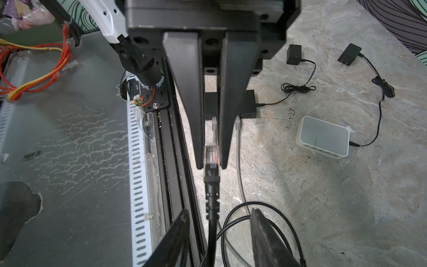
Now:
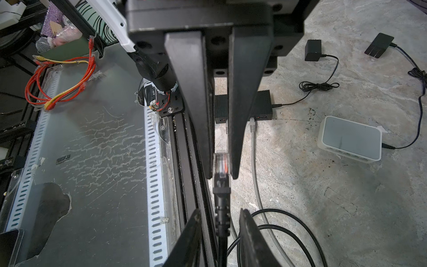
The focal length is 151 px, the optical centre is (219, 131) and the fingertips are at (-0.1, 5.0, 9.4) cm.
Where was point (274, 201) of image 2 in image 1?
[256, 195]
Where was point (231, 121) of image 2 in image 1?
[222, 116]
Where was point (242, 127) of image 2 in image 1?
[232, 122]
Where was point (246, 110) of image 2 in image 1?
[236, 107]
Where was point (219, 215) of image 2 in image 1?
[209, 201]
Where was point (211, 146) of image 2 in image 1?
[203, 138]
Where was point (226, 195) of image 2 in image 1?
[216, 183]
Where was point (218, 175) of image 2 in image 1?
[209, 165]
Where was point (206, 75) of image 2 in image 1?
[200, 73]
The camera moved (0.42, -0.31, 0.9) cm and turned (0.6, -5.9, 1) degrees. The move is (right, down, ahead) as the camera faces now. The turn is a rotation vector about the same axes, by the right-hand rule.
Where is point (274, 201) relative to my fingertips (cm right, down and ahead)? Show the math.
In image 1: (256, 195)
Lens distortion: small
Corrected for the turn = (256, 195) rotated by (-0.6, 5.9, -1) degrees = (274, 198)
Parallax in y = 198 - 201 = -3 px, too small to triangulate
Estimated depth ~ 30.5 cm
Right of the camera ~ 11.0 cm
Down from the camera ~ 13.4 cm
Offset = (right, down, depth) - fingertips = (11.0, 13.4, 30.5) - (-0.1, 5.0, 9.4) = (11.1, 8.4, 21.1) cm
Between the fingers? no
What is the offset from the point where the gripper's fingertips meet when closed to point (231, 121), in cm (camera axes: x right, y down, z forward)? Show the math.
In image 1: (222, 116)
Lens distortion: small
Corrected for the turn = (222, 116) rotated by (-0.6, 5.9, -1) degrees = (237, 117)
Parallax in x = 237 - 231 = 6 px, too small to triangulate
Estimated depth ~ 8.4 cm
Right of the camera = (x - centre x) * depth / focal length = (231 - 219) * 8.4 / 151 = 0.7 cm
Down from the camera = (y - centre y) * depth / focal length = (121 - 131) * 8.4 / 151 = -0.6 cm
Offset = (right, down, depth) - fingertips = (0.7, -0.6, 8.4) - (-0.1, 5.0, 9.4) = (0.8, -5.6, -1.0) cm
Between the fingers? no
